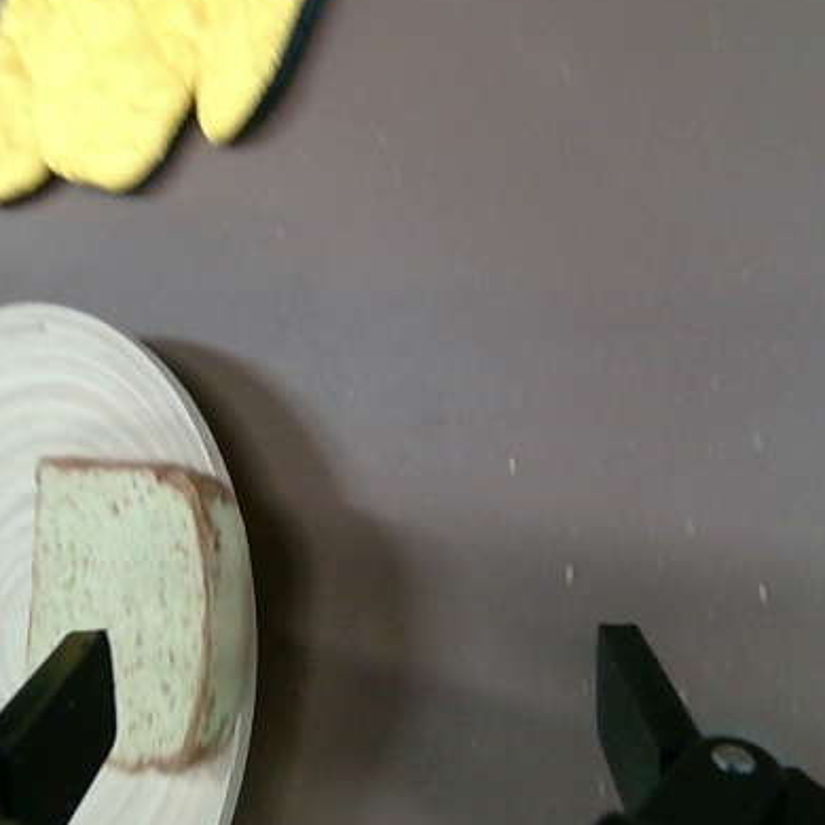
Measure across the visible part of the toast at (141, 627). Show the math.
Real size ≈ 10.8 cm
Opposite edges: (137, 771), (147, 464)
Apparent size = √((147 - 137)² + (771 - 464)²) = 307 px
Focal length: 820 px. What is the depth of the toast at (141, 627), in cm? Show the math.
Depth = focal length · real size / apparent size = 820 · 10.8 / 307 = 28.8 cm
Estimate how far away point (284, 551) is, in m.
0.34
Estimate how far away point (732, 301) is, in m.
0.27
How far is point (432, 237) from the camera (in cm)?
33.2
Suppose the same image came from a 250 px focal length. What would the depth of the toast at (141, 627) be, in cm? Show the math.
Depth = focal length · real size / apparent size = 250 · 10.8 / 307 = 8.8 cm
